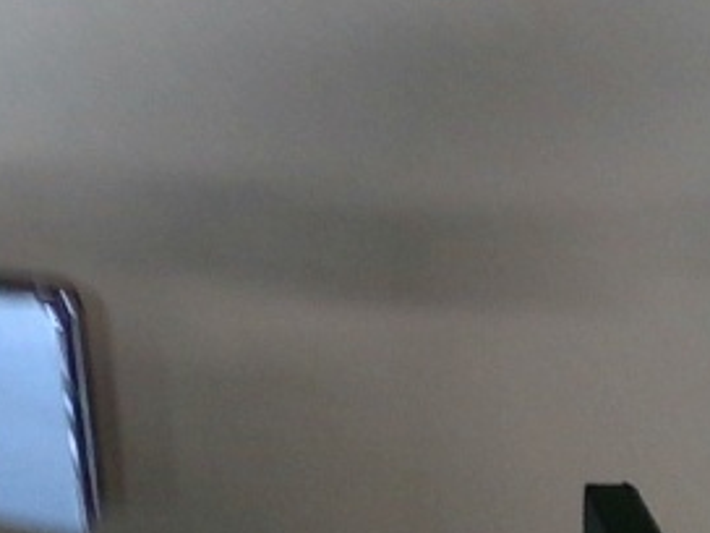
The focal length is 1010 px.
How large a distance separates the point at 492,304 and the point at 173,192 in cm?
10.1

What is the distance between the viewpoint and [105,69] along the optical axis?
296mm

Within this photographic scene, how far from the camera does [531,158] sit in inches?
10.51

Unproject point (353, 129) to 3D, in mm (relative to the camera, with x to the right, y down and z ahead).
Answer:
(0, -38, 280)

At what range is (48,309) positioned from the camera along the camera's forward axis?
0.32m

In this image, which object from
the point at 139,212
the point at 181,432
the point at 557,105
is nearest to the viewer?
the point at 557,105

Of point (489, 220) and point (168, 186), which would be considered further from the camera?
point (168, 186)

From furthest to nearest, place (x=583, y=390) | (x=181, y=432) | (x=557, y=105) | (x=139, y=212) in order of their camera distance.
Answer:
1. (x=181, y=432)
2. (x=139, y=212)
3. (x=583, y=390)
4. (x=557, y=105)

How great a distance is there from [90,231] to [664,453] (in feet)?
0.60

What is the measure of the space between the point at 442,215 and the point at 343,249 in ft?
0.11

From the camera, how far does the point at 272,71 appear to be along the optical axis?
28.0cm

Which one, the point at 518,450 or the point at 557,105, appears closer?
the point at 557,105

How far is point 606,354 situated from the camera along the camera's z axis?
0.28 metres

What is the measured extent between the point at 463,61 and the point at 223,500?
174 millimetres

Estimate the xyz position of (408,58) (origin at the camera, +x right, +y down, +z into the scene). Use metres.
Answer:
(0.014, -0.056, 0.266)

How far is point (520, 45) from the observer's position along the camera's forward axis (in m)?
0.26

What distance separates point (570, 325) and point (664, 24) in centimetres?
8.7

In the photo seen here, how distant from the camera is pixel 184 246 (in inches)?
12.32

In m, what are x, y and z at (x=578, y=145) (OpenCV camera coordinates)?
(0.058, -0.032, 0.262)

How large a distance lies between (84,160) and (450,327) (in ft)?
0.40

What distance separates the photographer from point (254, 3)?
27.3 centimetres

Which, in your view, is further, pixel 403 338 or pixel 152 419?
pixel 152 419

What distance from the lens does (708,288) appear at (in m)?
0.27
